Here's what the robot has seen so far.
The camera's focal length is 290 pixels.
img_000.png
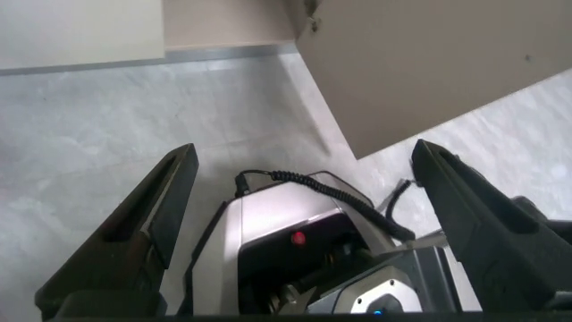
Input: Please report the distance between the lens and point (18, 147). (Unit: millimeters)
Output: 658
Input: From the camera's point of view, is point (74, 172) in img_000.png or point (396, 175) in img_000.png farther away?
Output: point (396, 175) in img_000.png
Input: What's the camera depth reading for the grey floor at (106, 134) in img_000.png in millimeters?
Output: 731
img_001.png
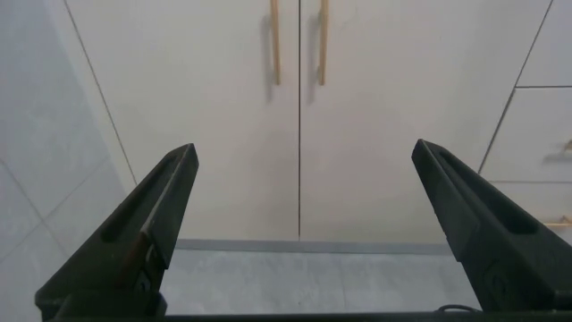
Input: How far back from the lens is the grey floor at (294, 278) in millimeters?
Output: 818
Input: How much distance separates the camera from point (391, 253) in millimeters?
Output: 857
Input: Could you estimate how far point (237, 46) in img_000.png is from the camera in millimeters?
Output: 780
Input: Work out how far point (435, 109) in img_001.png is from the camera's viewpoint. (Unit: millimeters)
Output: 571
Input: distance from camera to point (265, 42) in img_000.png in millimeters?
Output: 801
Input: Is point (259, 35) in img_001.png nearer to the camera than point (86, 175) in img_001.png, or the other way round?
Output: point (259, 35) in img_001.png
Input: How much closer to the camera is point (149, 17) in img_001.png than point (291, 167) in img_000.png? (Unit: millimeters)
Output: 402
